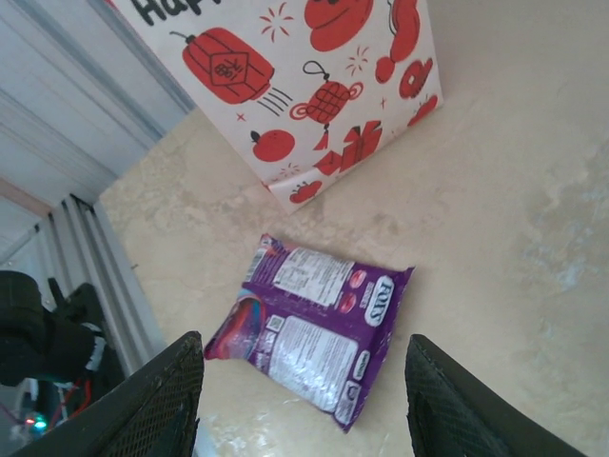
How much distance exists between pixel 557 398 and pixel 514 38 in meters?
0.36

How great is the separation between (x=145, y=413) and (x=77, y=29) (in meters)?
0.61

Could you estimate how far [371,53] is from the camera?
292 millimetres

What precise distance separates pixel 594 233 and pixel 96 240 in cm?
59.6

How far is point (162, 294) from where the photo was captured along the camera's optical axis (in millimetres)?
435

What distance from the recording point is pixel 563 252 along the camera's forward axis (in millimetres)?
285

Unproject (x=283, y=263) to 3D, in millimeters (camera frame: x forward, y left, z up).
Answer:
(344, 18, -34)

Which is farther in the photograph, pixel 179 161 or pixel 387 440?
pixel 179 161

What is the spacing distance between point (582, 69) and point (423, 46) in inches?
6.53

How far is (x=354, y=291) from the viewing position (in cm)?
31.4

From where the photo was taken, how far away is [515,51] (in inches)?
15.67

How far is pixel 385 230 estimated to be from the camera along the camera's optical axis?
0.36 meters

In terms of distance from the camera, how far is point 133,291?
46.1 cm

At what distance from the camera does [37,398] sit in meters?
0.43

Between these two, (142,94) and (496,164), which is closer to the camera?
(496,164)

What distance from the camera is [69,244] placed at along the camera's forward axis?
1.844 ft

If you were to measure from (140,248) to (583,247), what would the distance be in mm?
475

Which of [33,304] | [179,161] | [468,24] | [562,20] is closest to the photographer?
[33,304]

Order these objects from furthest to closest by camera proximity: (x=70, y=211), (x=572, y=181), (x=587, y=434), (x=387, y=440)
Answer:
(x=70, y=211) > (x=572, y=181) > (x=387, y=440) > (x=587, y=434)

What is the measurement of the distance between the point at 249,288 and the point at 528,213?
0.811ft

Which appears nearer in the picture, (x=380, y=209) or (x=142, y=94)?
(x=380, y=209)

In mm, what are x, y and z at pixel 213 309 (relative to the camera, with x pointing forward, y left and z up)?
(394, 93, -88)

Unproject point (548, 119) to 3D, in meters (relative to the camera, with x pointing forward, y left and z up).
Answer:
(0.344, -0.228, 0.099)
